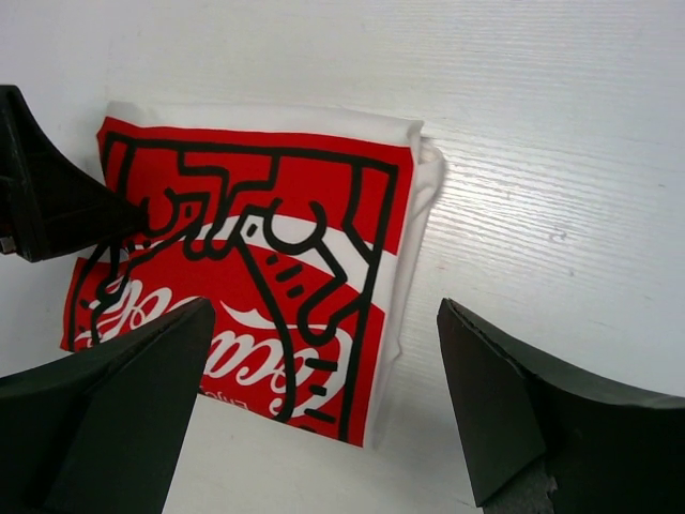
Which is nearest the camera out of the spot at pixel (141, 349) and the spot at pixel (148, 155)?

spot at pixel (141, 349)

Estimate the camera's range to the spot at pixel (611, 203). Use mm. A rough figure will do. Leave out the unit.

243

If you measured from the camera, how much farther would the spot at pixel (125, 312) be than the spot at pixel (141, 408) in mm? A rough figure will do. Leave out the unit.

206

